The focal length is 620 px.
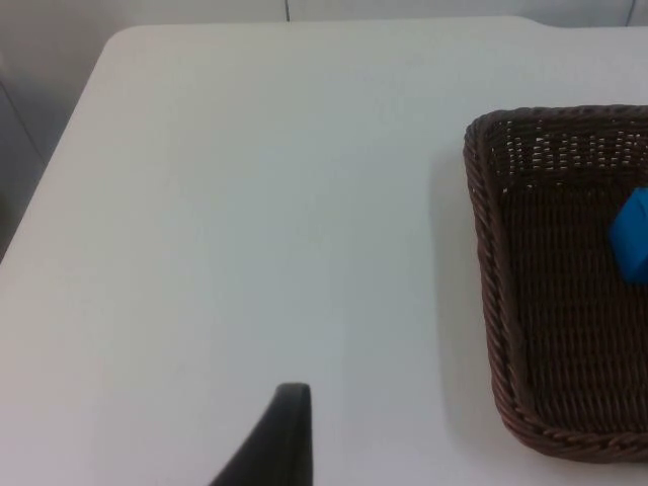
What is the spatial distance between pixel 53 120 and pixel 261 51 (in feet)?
1.126

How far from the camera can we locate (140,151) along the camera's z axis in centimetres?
59.9

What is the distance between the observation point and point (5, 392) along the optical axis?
440mm

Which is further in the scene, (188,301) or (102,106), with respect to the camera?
(102,106)

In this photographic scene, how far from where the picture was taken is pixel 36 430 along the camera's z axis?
0.421 metres

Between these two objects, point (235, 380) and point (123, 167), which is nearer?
point (235, 380)

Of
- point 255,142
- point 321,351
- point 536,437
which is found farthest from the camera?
point 255,142

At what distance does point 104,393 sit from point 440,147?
0.361 meters

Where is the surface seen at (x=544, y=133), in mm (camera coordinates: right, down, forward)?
(177, -99, 512)

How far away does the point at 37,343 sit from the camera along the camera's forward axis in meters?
0.464

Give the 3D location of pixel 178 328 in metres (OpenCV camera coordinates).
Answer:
(-0.112, 0.056, 0.468)

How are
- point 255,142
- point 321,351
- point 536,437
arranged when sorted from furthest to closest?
point 255,142 → point 321,351 → point 536,437

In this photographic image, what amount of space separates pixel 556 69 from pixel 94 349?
52.8cm

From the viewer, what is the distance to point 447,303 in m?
0.471

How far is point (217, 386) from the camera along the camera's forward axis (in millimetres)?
436

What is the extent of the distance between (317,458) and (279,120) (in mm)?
346

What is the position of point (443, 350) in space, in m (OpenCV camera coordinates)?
(0.083, 0.069, 0.445)

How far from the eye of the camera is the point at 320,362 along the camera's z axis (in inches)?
17.47

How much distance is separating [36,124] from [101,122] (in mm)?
294

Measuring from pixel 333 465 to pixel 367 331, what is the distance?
4.01 inches

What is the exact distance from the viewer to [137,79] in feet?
2.217

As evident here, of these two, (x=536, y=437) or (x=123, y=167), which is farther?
(x=123, y=167)

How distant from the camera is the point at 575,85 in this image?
63.9 centimetres
